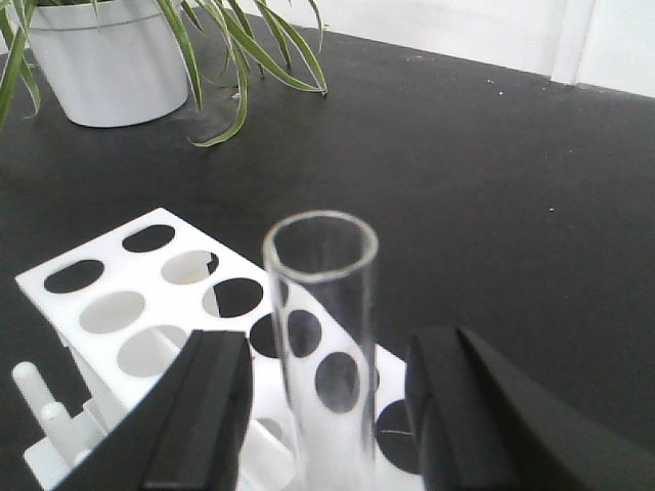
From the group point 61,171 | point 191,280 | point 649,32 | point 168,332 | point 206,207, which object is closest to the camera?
point 168,332

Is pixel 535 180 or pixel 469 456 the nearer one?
pixel 469 456

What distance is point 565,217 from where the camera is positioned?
0.390 meters

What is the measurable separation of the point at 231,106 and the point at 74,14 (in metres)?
0.182

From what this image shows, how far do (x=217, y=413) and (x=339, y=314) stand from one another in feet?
0.091

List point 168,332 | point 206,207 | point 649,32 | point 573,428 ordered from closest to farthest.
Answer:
point 573,428 < point 168,332 < point 206,207 < point 649,32

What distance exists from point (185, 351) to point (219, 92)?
57.2 cm

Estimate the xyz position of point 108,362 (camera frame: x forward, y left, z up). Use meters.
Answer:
(0.174, 0.075, -0.046)

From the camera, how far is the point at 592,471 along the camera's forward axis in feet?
0.210

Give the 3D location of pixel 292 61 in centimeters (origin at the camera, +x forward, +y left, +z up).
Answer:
(70.1, 5.0, 23.2)

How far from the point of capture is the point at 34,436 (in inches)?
10.19

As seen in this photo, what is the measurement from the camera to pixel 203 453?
7.8 cm

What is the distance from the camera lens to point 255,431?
0.150 metres

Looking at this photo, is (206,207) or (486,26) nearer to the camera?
(206,207)

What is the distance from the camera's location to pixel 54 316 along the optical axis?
194 millimetres

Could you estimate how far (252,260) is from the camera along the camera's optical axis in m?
0.361

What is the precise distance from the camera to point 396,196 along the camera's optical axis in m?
0.423

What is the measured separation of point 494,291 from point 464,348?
23.9 cm

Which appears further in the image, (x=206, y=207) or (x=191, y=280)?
(x=206, y=207)

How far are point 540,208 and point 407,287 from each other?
0.145 m

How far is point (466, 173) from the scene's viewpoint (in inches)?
17.72

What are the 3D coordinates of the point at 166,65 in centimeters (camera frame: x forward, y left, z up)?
(54.9, 17.5, 17.7)

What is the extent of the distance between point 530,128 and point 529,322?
0.277m
